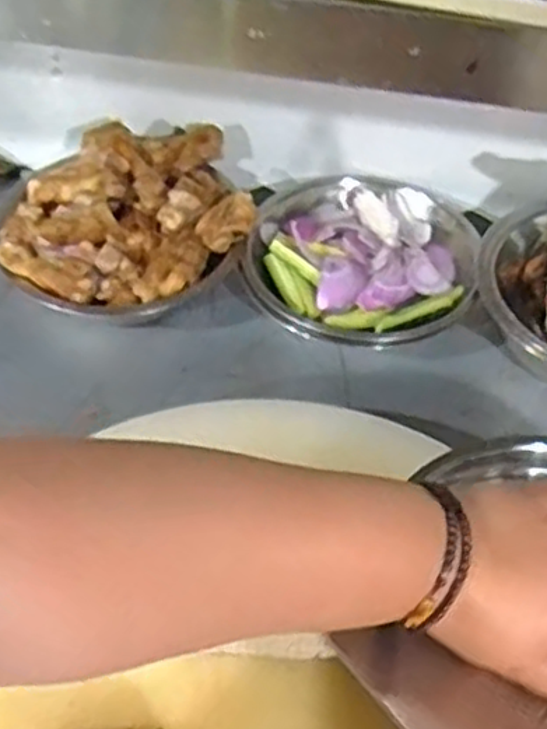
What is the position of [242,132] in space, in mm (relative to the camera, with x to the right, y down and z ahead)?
(-27, -197, 743)

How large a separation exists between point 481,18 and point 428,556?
0.223 meters

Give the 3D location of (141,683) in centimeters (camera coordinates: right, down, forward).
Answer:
(-7.2, 17.5, 44.5)

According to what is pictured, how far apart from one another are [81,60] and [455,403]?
43.6 cm

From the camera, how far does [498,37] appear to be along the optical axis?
367mm

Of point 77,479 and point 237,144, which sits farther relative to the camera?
point 237,144

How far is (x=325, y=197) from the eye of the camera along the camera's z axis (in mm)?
724

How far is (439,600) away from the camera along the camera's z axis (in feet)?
1.096

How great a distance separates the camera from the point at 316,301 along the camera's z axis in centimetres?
65.7

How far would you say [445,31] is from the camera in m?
0.370

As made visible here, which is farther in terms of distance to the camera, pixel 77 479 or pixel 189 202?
pixel 189 202

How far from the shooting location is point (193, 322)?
70.7 centimetres

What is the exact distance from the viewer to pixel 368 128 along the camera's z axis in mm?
722

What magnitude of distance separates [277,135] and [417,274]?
185mm

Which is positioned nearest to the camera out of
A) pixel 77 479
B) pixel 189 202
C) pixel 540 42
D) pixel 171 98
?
pixel 77 479

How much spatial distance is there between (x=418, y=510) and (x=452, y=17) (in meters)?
0.205

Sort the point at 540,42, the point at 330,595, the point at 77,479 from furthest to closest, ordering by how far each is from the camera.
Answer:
the point at 540,42
the point at 330,595
the point at 77,479

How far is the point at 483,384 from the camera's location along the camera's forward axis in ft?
2.179

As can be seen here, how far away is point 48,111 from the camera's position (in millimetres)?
778

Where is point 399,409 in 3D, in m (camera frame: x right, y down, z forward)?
(0.098, 0.037, 0.656)

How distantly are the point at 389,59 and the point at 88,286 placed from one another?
341mm

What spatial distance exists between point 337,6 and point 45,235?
34.8 centimetres

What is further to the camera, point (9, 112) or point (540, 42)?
point (9, 112)
